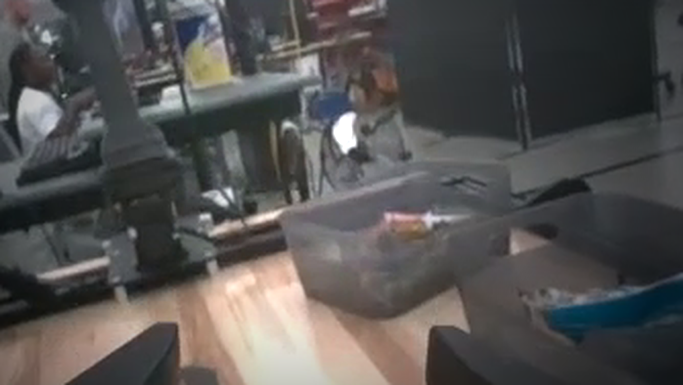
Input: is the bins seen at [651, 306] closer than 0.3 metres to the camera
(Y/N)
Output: N
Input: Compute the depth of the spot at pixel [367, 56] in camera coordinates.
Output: Close to 5.1 metres.
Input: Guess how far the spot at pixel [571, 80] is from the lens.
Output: Around 4.5 metres.
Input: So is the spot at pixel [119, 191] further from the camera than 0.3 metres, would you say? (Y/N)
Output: Y
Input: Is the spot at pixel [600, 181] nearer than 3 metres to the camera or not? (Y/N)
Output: N
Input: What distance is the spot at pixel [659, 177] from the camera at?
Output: 3.5 metres or so.
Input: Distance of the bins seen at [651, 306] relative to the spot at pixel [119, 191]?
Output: I'd say 0.5 metres.
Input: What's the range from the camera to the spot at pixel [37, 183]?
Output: Roughly 1.2 metres.
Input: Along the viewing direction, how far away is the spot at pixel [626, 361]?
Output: Estimated at 0.3 metres.
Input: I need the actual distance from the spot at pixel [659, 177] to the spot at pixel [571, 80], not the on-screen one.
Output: That's roughly 1.1 metres.
